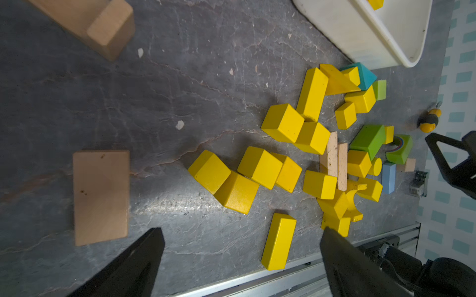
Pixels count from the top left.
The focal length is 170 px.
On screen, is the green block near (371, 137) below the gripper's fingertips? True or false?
False.

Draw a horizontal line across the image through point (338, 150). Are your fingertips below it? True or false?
True.

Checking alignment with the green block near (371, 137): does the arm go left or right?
I'd say right.

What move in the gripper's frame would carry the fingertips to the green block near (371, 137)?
The hand-frame displacement from the fingertips to the green block near (371, 137) is 221 millimeters right, 28 millimeters down and 191 millimeters forward.

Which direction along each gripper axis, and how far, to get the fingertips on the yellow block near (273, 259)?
The fingertips need to go 41 millimeters right, 120 millimeters down and 59 millimeters forward.

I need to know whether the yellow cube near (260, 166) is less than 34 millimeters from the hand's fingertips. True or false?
false

